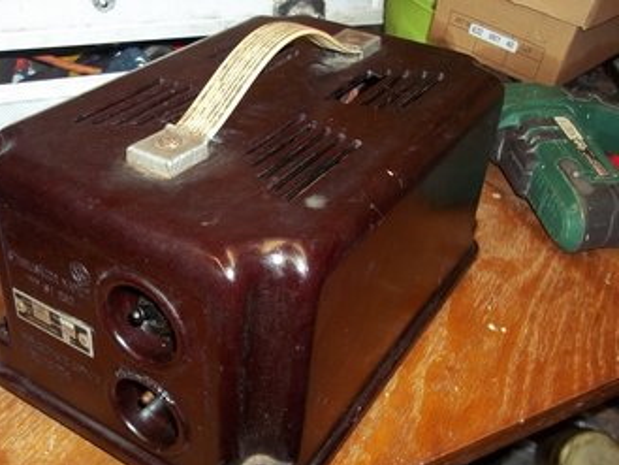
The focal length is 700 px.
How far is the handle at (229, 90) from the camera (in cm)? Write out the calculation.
Endpoints: (126, 163), (325, 31)
Real size ≈ 12.5 cm
Size in the image = √((325 − 126)² + (163 − 31)²) = 239 px
Distance from the camera = focal length × real size / size in the image = 700 × 12.5 / 239 = 36.6 cm
